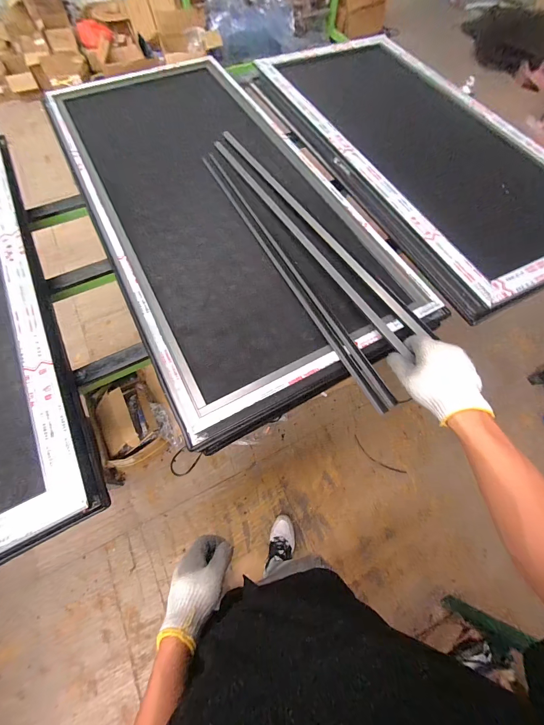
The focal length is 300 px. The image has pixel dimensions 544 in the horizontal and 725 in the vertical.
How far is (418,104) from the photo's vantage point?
3.415 feet

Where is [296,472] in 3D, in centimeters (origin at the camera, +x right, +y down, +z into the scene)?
(12.1, 54.1, 146.7)

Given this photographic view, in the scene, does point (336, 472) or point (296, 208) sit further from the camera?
point (336, 472)

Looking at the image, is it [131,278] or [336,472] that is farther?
[336,472]

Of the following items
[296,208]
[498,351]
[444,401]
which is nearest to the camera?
[444,401]

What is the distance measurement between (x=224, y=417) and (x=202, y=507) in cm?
109.9

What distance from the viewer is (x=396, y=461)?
4.961 ft

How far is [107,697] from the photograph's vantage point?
1.088 m

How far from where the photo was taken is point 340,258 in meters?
0.615

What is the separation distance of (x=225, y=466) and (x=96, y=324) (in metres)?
1.156

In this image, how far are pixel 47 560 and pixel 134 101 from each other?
1730 millimetres

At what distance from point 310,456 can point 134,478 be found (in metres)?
0.850

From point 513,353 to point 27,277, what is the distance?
2375 mm

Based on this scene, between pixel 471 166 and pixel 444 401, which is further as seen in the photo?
pixel 471 166

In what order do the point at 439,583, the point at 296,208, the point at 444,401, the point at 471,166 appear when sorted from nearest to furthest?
1. the point at 444,401
2. the point at 296,208
3. the point at 471,166
4. the point at 439,583

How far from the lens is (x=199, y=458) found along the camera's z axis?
1.455m

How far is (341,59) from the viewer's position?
1.125m

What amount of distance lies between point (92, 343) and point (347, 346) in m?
1.742

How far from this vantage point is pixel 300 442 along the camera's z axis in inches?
60.41

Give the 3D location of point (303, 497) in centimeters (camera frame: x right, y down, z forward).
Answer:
(15.3, 65.1, 144.0)

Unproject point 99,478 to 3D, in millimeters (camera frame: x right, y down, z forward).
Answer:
(-299, 201, 519)

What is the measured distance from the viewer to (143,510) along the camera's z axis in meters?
1.377

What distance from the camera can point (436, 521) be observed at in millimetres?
1391
